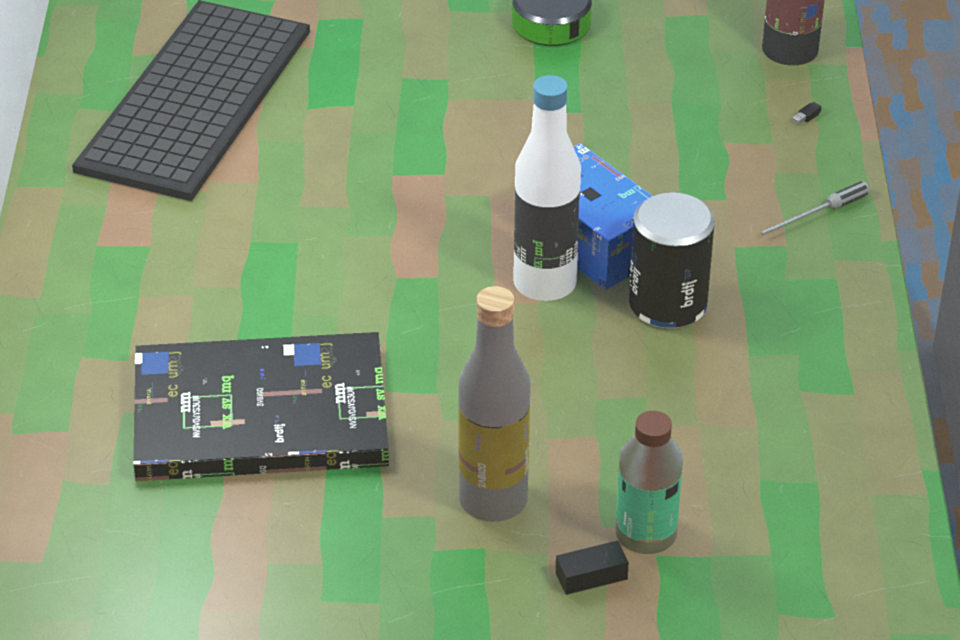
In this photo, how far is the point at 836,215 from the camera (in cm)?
247.5

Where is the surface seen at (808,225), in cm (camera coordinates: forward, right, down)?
(246.4, 32.1, -9.2)

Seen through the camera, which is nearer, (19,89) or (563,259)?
(563,259)

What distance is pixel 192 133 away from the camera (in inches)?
100.01

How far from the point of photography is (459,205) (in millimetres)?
2485

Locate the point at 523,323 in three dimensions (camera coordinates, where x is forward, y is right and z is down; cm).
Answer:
(235.8, 4.1, 0.3)

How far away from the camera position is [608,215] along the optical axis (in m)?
2.377

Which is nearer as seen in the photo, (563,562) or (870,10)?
(563,562)

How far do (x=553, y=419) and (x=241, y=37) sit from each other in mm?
640

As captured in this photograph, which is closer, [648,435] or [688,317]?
[648,435]

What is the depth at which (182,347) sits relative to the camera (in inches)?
90.58

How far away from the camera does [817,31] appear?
2.641 m

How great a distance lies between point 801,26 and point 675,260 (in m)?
0.445

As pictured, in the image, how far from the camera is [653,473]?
2081 mm

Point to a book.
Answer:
(259, 406)

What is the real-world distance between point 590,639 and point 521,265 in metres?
0.432

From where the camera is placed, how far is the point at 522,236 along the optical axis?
2341 mm

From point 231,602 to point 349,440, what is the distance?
0.194 meters
